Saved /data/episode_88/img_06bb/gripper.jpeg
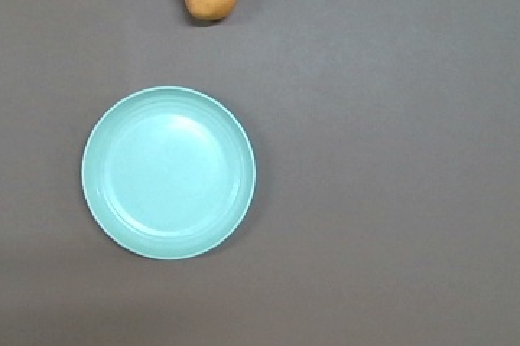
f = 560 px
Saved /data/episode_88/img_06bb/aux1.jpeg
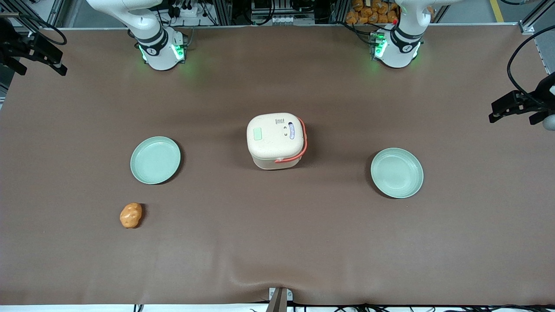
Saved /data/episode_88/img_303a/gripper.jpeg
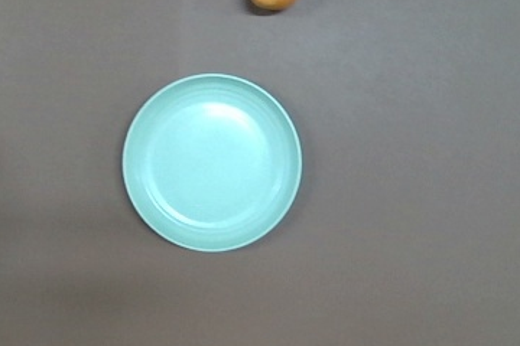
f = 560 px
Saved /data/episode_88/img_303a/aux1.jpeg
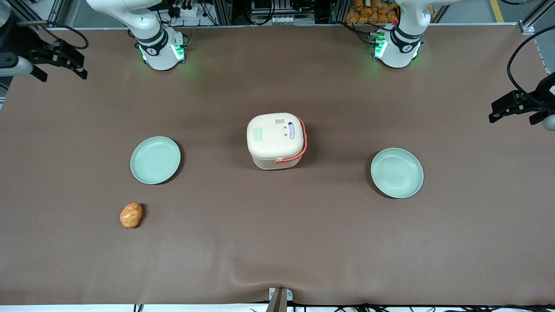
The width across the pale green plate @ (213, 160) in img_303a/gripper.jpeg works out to 20.1 cm.
